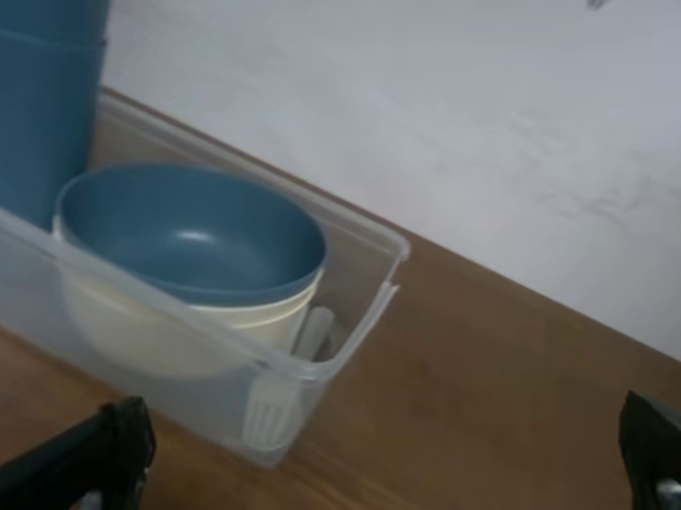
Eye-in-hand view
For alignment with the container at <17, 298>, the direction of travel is left.
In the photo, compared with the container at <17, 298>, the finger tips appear lower.
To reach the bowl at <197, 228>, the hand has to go left.
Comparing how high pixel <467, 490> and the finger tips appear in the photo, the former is lower.
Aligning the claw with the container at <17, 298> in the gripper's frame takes 21.1 centimeters left and 6.4 centimeters down.
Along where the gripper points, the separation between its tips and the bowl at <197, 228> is 27.6 centimeters.
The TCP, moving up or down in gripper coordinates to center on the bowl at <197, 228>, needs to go 6.6 centimeters down.
